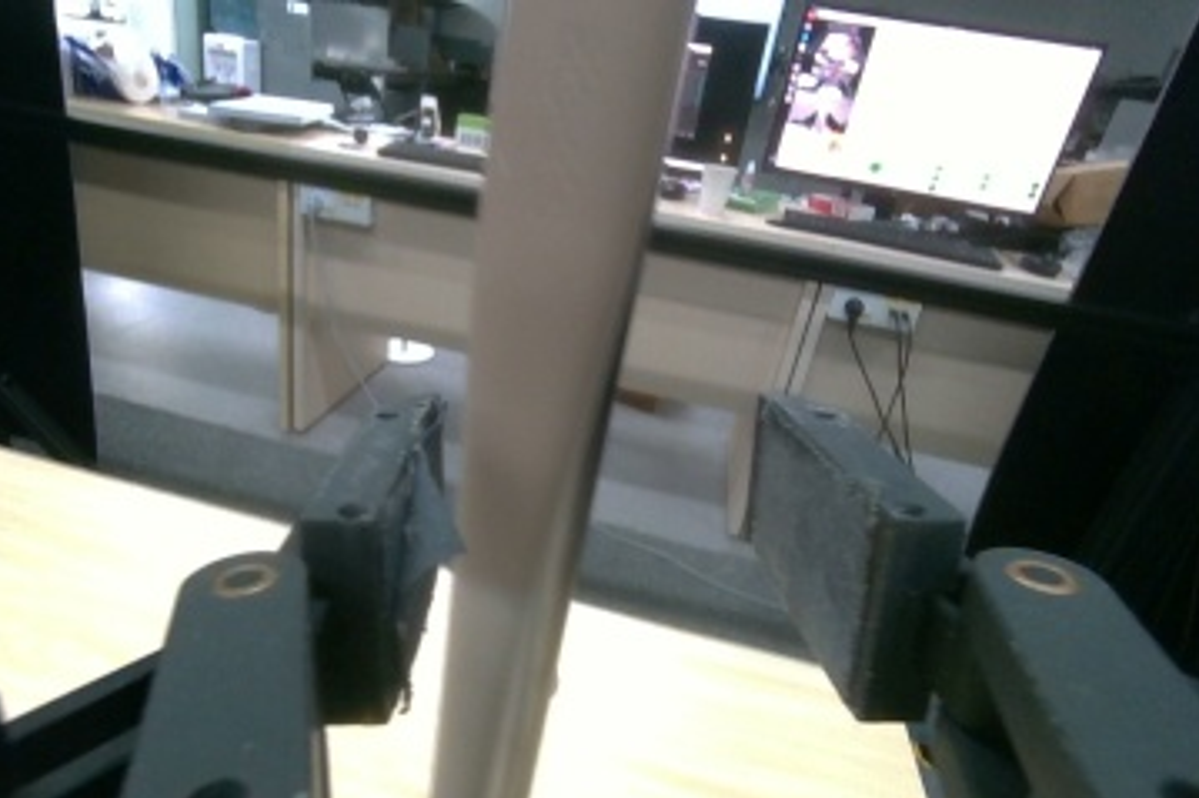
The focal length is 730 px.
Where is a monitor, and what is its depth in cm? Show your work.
Location: (930, 108)
Opposite edges: (786, 81), (1066, 132)
Span in pixels = sqrt((1066 - 786)^2 + (132 - 81)^2) = 285 px
Real span ≈ 58.8 cm
Depth = focal length * real span / span in pixels = 730 * 58.8 / 285 = 150.6 cm
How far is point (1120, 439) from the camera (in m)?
1.033
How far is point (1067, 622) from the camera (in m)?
0.061
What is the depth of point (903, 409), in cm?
146.0
